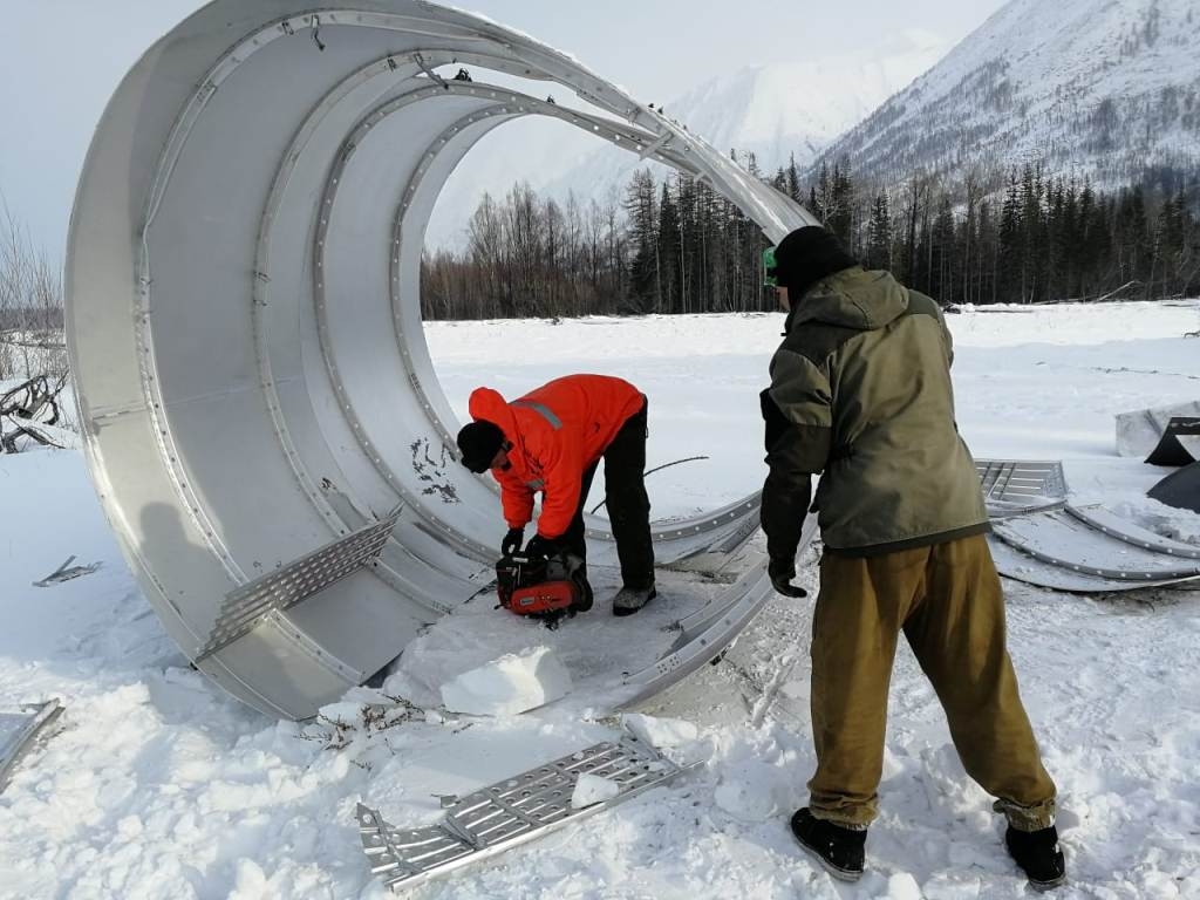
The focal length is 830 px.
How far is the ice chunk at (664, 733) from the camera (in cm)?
324.0
